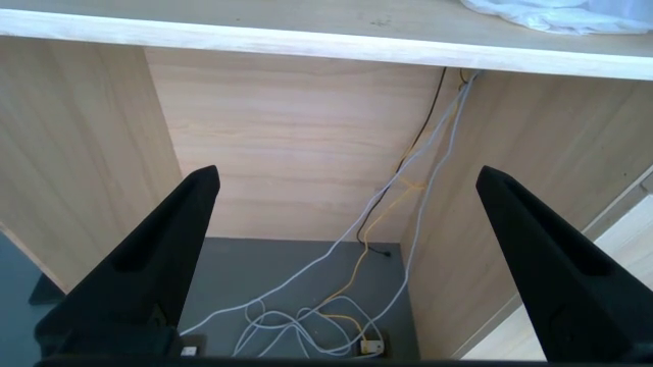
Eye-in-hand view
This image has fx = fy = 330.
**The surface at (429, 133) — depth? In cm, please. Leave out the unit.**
85.4

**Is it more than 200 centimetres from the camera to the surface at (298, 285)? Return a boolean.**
False

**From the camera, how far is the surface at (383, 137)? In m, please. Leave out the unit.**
0.873

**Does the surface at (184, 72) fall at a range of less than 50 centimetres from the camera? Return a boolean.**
False

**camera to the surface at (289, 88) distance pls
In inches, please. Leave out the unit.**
30.4

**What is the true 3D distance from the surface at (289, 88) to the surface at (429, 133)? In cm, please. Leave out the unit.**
36.1

